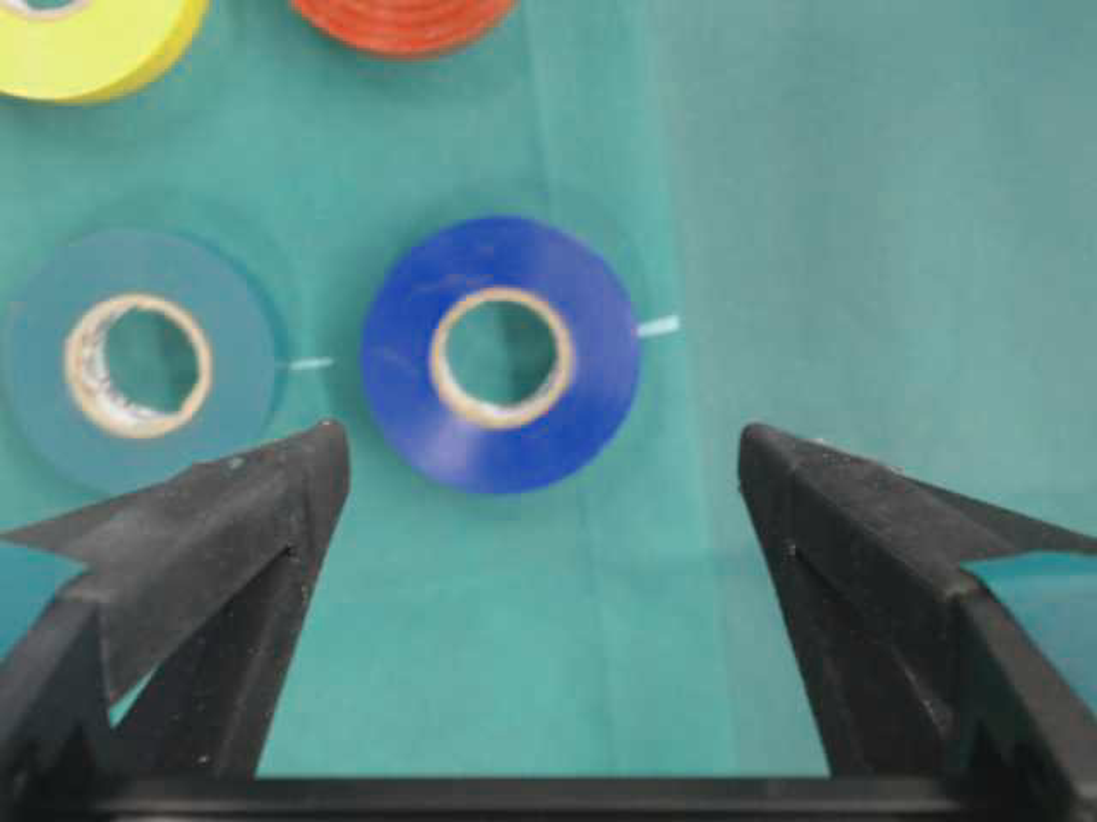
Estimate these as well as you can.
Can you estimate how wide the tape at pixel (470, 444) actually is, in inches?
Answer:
It measures about 3.0 inches.
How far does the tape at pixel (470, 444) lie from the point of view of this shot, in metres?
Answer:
Maybe 0.300 metres.
